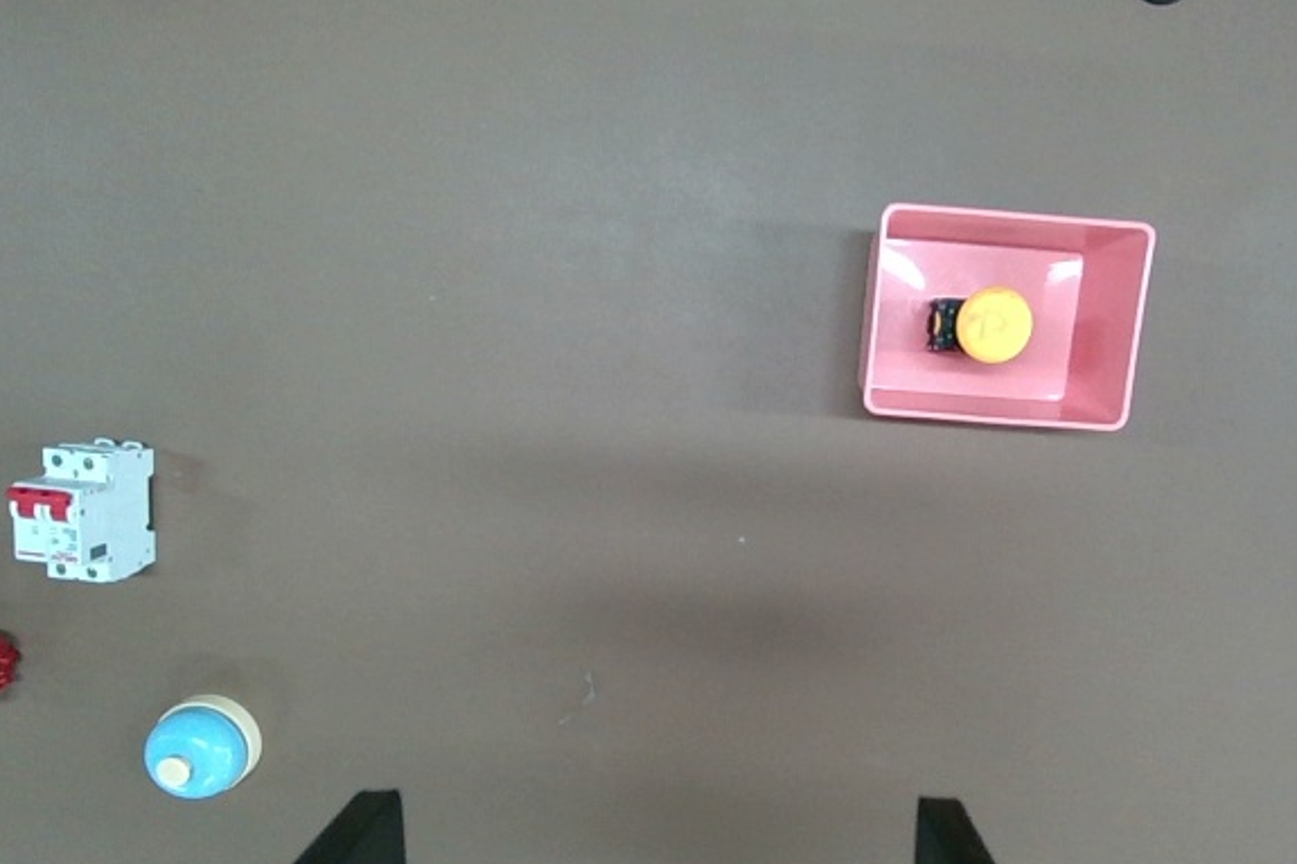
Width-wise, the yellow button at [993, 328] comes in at 39 millimeters.
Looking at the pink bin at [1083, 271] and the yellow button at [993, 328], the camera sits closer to the yellow button.
